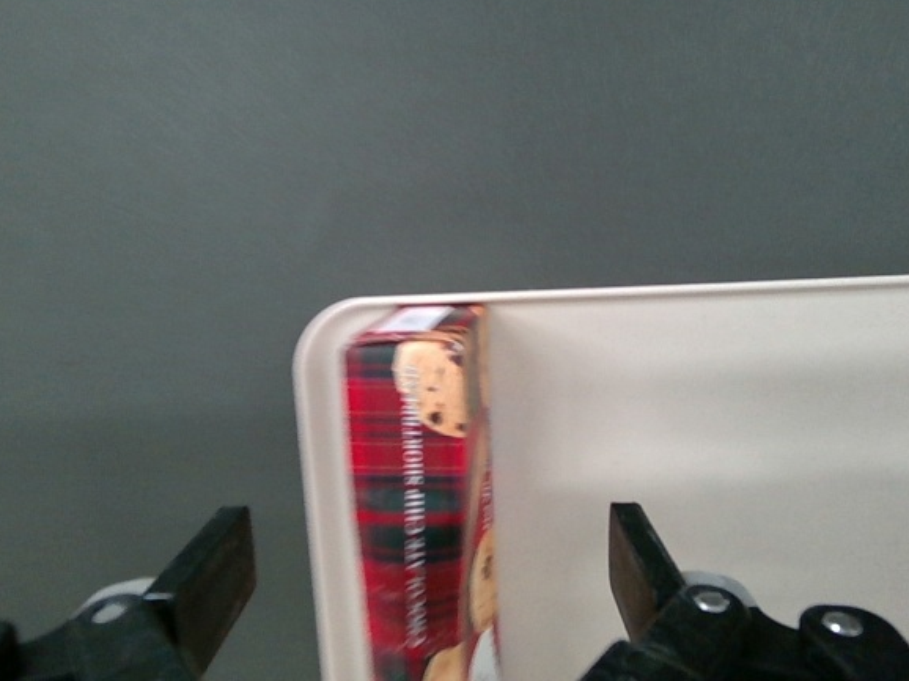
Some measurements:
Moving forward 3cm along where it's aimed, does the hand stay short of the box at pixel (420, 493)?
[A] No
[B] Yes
A

